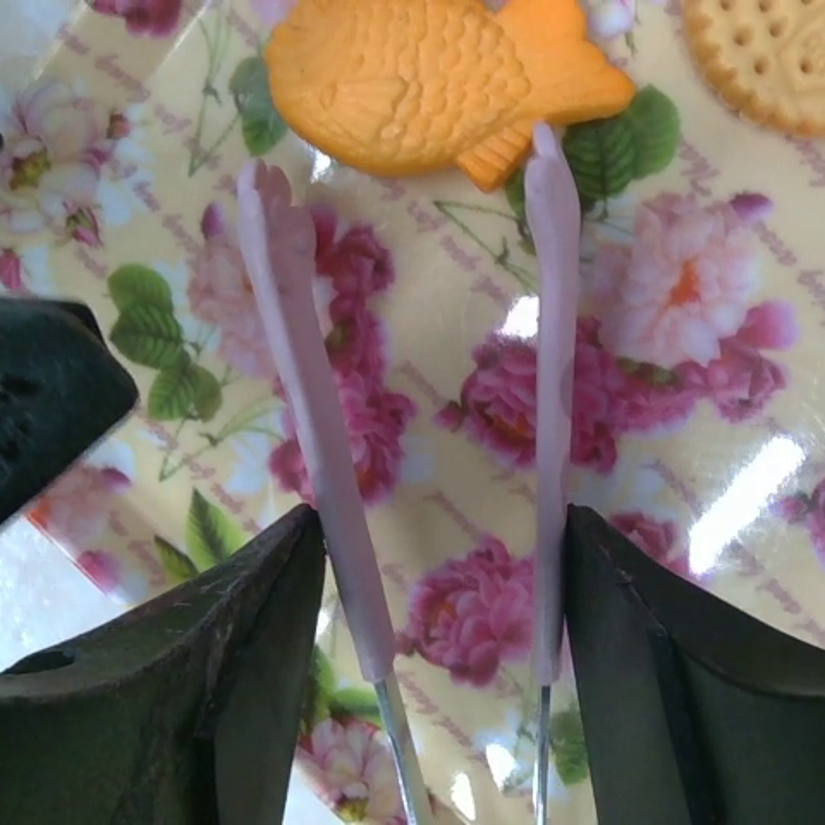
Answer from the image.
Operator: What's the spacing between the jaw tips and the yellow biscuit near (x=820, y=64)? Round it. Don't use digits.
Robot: ten centimetres
